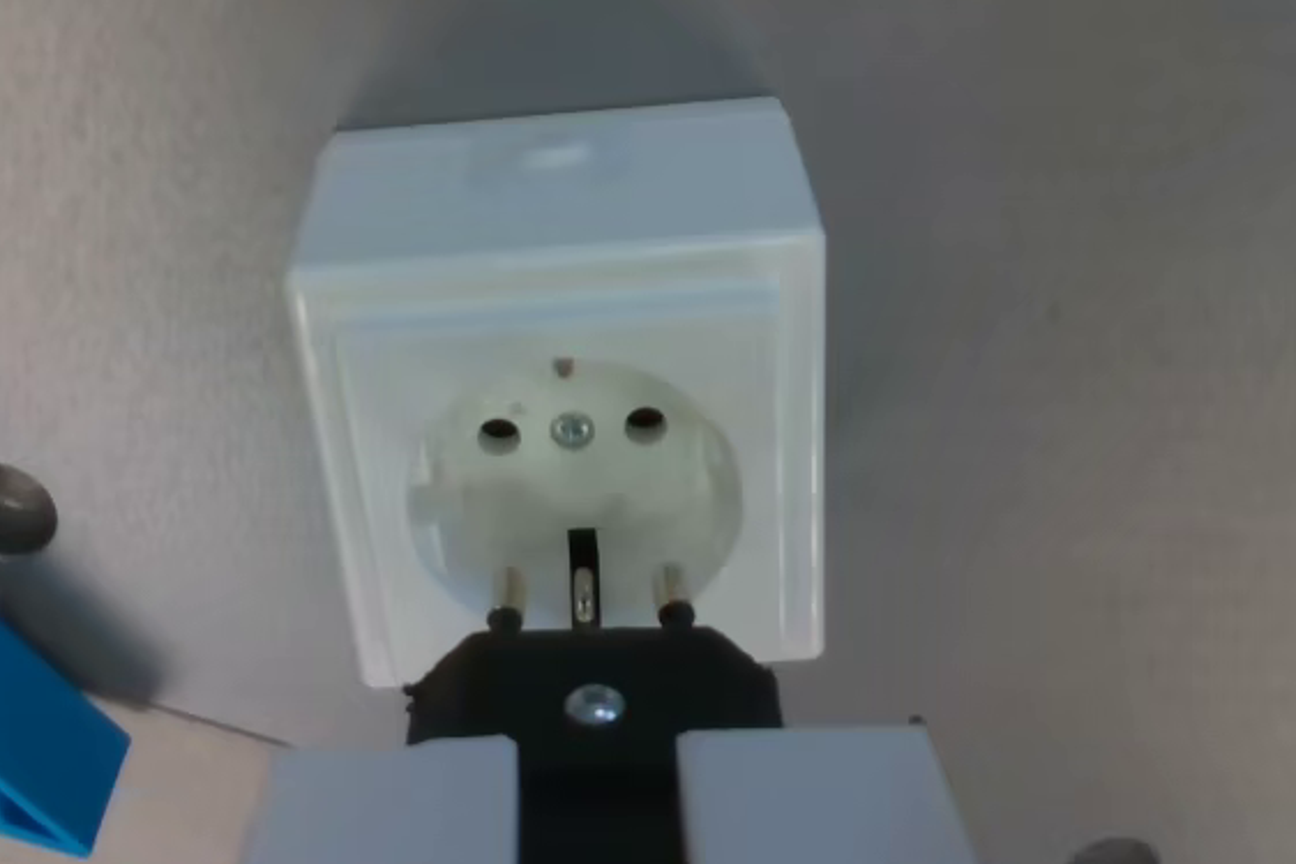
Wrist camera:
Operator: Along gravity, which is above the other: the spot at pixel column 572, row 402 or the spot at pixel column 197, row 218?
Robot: the spot at pixel column 572, row 402
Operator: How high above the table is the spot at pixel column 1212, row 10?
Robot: 0.0 cm
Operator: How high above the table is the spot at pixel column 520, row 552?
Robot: 4.0 cm
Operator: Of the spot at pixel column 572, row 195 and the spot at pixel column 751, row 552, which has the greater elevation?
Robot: the spot at pixel column 751, row 552
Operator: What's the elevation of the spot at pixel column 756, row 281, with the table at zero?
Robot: 4.7 cm
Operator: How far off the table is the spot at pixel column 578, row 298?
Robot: 4.7 cm
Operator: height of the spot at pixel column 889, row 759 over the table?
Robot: 10.9 cm
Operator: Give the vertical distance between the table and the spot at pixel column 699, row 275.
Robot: 4.6 cm
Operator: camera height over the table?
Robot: 19.0 cm
